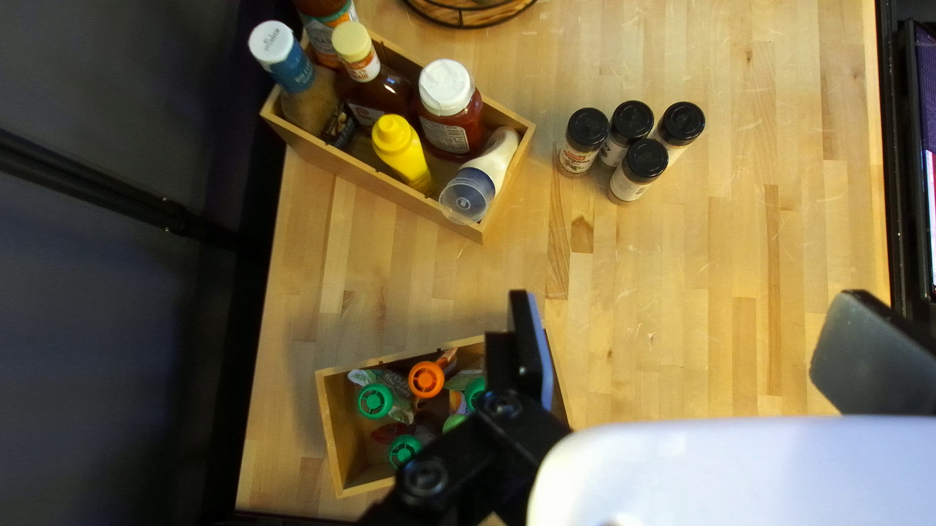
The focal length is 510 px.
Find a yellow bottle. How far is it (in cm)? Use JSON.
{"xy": [395, 138], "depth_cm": 51.6}
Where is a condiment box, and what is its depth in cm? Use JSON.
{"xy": [356, 165], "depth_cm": 57.2}
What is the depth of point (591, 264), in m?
0.638
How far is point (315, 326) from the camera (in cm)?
64.5
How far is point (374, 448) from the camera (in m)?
0.583
